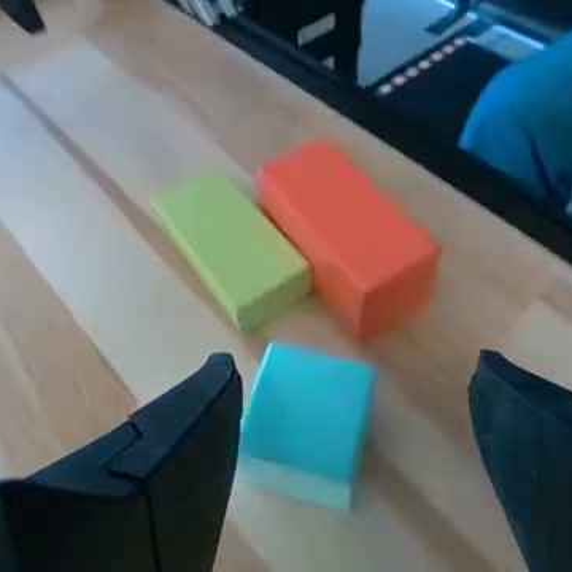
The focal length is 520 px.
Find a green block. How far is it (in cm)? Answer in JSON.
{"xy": [229, 248], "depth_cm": 17.3}
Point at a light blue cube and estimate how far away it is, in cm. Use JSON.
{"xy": [305, 421], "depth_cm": 12.5}
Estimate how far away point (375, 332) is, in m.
0.172
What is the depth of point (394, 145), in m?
0.228
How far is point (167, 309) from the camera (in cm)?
18.1
